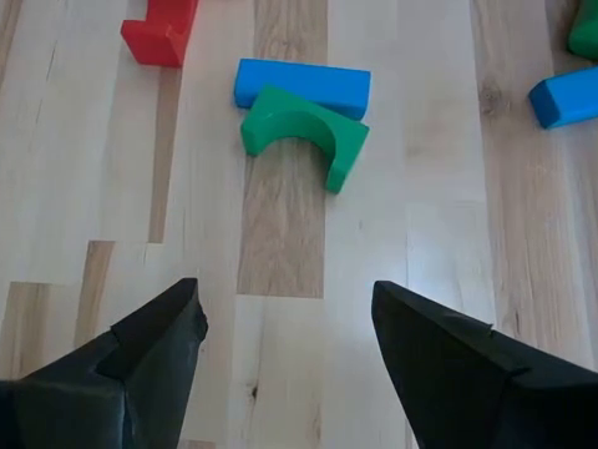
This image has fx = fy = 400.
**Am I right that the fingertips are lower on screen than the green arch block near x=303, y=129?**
Yes.

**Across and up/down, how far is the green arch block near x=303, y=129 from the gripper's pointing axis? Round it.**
The gripper should go 2 centimetres right and 3 centimetres up.

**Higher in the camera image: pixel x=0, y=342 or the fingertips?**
The fingertips are higher in the camera image.

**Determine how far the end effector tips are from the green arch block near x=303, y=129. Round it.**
14 centimetres away.

